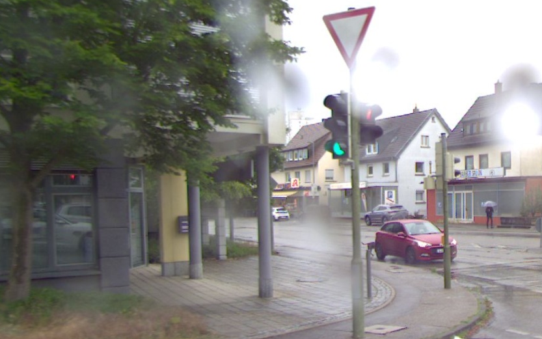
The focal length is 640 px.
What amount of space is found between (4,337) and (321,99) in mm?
4376

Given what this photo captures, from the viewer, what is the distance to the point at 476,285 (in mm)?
13904

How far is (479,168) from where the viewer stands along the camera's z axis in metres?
45.9

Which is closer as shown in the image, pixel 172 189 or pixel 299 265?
pixel 172 189

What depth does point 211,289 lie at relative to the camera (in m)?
13.8

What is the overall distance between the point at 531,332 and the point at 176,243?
10963 millimetres

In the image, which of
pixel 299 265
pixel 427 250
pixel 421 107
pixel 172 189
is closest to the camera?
pixel 172 189

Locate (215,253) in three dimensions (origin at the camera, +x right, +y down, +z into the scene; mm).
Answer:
(-1890, 2856, 23355)

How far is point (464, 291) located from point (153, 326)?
23.6 feet

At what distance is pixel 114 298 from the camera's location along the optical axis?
379 inches

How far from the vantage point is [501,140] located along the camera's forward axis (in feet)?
156

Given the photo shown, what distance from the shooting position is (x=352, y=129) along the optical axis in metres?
8.51

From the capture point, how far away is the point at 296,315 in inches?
396

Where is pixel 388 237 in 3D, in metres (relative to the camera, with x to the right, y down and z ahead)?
(4.31, 2.40, 23.41)

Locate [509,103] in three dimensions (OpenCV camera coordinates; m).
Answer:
(18.96, -5.25, 49.43)

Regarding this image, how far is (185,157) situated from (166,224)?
9.12 m

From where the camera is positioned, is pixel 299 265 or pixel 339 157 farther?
pixel 299 265

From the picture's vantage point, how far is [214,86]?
405 inches

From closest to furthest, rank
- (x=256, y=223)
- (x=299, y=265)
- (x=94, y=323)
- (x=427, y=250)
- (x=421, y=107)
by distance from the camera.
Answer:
(x=94, y=323) < (x=256, y=223) < (x=299, y=265) < (x=427, y=250) < (x=421, y=107)

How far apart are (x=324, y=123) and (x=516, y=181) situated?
125 ft

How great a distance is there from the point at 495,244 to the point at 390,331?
1909 centimetres

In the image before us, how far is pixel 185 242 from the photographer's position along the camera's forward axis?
17.7 metres

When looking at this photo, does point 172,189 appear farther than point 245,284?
Yes
